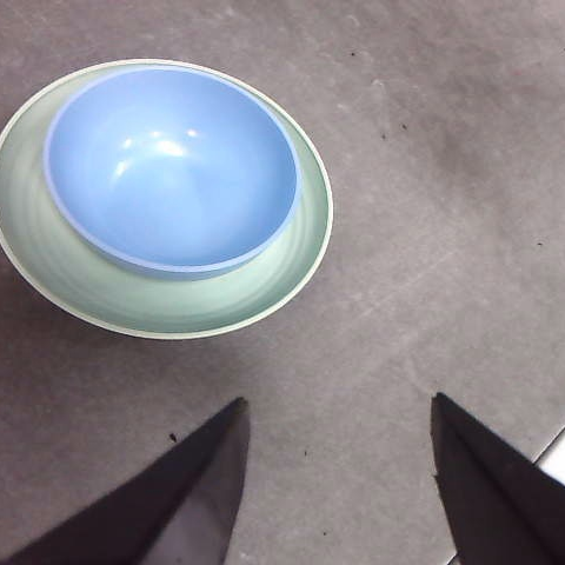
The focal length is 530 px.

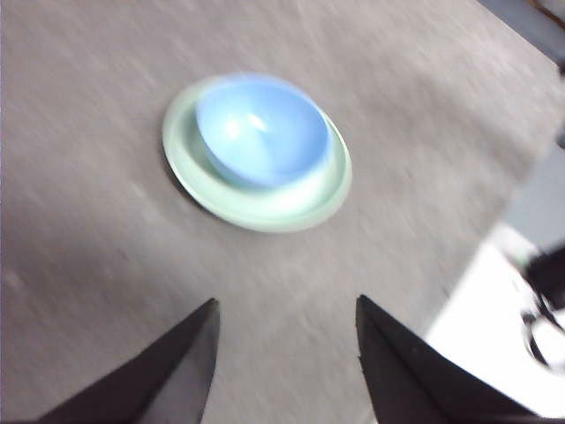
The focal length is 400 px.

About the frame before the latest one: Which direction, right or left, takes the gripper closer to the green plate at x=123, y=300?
Left.

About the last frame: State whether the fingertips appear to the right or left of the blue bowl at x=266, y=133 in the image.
Right.

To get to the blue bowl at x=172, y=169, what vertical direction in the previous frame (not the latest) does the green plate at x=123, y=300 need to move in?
Up.

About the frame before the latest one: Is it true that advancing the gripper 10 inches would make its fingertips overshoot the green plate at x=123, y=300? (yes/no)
Yes.

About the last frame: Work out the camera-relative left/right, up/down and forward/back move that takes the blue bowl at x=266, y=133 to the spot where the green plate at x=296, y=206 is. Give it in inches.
Right by 1.4 inches / down by 3.3 inches / back by 1.0 inches.

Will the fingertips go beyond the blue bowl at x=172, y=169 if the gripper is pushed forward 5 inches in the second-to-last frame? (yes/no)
No.

